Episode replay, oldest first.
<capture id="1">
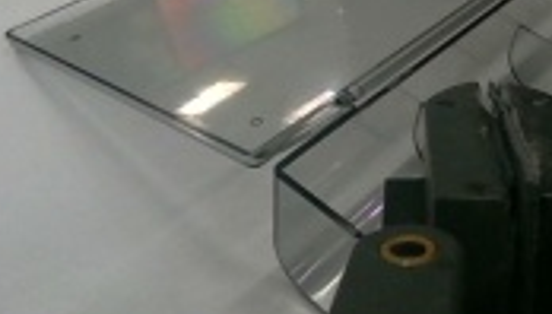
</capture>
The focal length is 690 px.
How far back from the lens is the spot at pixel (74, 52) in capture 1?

roughly 25.3 centimetres

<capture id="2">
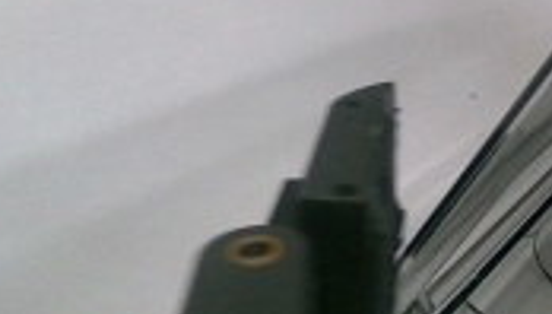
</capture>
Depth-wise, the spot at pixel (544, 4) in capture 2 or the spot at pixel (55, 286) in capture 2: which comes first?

the spot at pixel (55, 286) in capture 2

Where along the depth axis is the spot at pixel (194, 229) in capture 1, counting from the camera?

roughly 20.7 centimetres

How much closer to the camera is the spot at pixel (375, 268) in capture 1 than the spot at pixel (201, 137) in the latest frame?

16.0 centimetres

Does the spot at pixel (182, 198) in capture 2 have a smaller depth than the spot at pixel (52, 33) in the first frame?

yes

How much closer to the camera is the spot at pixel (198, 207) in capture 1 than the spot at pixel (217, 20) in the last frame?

6.8 centimetres

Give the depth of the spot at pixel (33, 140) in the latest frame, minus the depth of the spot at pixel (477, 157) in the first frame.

12.5 centimetres

